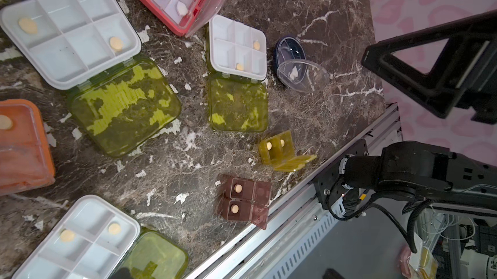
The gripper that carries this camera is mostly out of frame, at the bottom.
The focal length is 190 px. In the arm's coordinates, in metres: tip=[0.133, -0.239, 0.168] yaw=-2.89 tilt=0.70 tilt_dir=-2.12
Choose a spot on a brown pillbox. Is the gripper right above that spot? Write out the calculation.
Brown pillbox: at (243, 198)
Spot straight below the gripper: (155, 212)
Error right in the picture ≈ 0.112 m
Error up in the picture ≈ 0.009 m
Picture right, in the arm's axes = (cos(yaw), sin(yaw)) = (cos(-2.89), sin(-2.89)) = (-0.969, -0.249)
Picture up, in the arm's axes = (-sin(yaw), cos(yaw)) = (0.249, -0.969)
Move = error right × picture right + error up × picture up = 0.112 × (-0.969, -0.249) + 0.009 × (0.249, -0.969) = (-0.106, -0.037) m
New position = tip + move = (0.133, -0.239) + (-0.106, -0.037) = (0.027, -0.276) m
Distance to move = √((-0.106)² + (-0.037)²) = 0.112 m
Lined up (within 0.02 m)? 0.112 ≥ 0.02, so no
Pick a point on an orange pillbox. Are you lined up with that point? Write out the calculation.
Orange pillbox: at (0, 149)
Spot straight below the gripper: (155, 212)
Error right in the picture ≈ -0.124 m
Error up in the picture ≈ 0.065 m
Picture right, in the arm's axes = (cos(yaw), sin(yaw)) = (cos(-2.89), sin(-2.89)) = (-0.969, -0.249)
Picture up, in the arm's axes = (-sin(yaw), cos(yaw)) = (0.249, -0.969)
Move = error right × picture right + error up × picture up = -0.124 × (-0.969, -0.249) + 0.065 × (0.249, -0.969) = (0.136, -0.032) m
New position = tip + move = (0.133, -0.239) + (0.136, -0.032) = (0.269, -0.271) m
Distance to move = √(0.136² + (-0.032)²) = 0.140 m
Lined up (within 0.02 m)? 0.140 ≥ 0.02, so no
